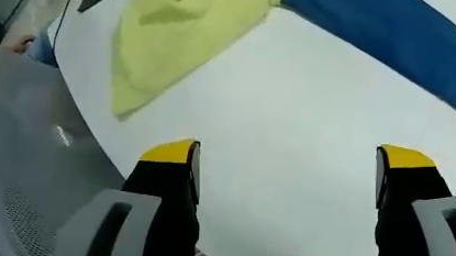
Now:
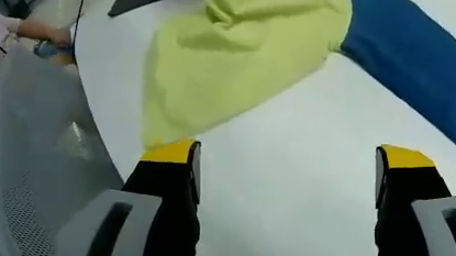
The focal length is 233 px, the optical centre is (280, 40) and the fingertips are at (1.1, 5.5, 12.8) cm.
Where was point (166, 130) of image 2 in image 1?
[132, 97]
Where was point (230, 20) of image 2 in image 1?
out of view
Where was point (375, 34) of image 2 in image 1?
out of view
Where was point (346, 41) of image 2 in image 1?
out of view
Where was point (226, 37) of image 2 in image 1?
[178, 7]
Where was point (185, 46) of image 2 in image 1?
[144, 23]
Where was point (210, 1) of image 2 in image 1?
out of view
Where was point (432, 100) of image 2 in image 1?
[376, 39]
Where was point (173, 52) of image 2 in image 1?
[134, 30]
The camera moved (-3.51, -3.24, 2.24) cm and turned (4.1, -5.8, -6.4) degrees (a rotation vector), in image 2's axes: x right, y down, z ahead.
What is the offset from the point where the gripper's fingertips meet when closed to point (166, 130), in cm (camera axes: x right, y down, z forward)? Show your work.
Match in image 1: (132, 97)
Lens distortion: too large to triangulate
Depth ≈ 21.6 cm
Right of the camera ≈ -12.3 cm
Down from the camera ≈ 9.8 cm
From the fingertips = (right, down, depth) - fingertips = (-12.3, 9.8, 21.6) - (1.1, 5.5, 12.8) = (-13.4, 4.3, 8.8) cm
Would the fingertips close on that exact spot? no
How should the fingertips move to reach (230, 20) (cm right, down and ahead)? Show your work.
Match in image 1: out of view, so can't triangulate
Depth ≈ 31.0 cm
Right of the camera ≈ -6.8 cm
Down from the camera ≈ -2.7 cm
From the fingertips = (right, down, depth) - fingertips = (-6.8, -2.7, 31.0) - (1.1, 5.5, 12.8) = (-7.9, -8.2, 18.2) cm
Would the fingertips close on that exact spot? no
